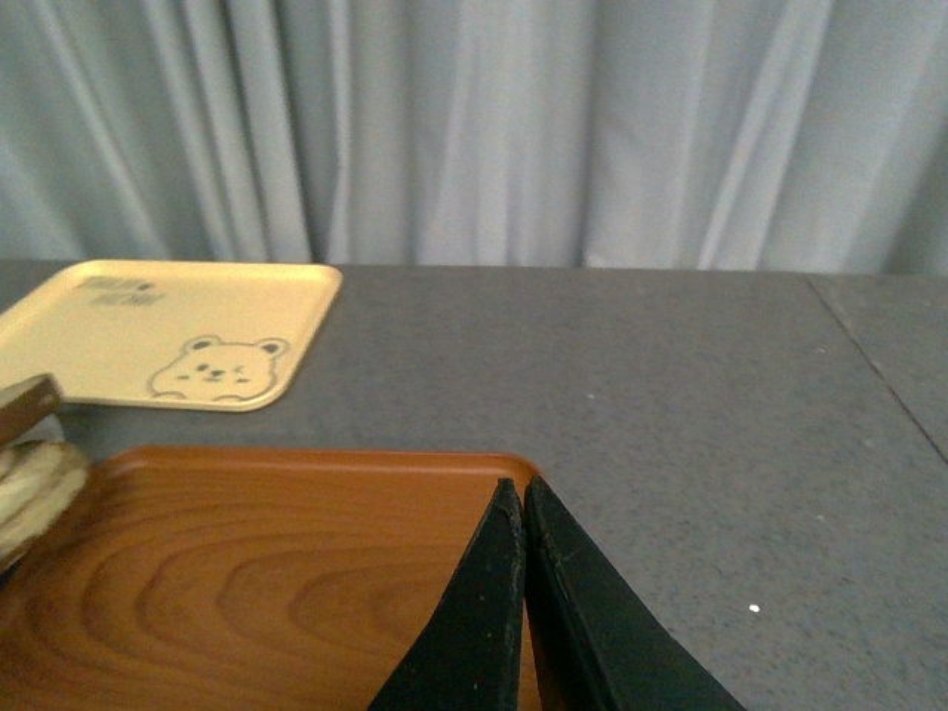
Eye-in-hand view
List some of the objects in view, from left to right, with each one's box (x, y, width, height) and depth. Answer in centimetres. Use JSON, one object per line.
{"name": "white curtain", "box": [0, 0, 948, 274], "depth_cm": 53.6}
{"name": "yellow bear tray", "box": [0, 261, 342, 151], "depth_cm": 54.2}
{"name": "brown wooden tray", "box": [0, 447, 536, 264], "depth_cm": 33.8}
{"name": "wooden brush", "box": [0, 376, 90, 197], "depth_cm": 31.9}

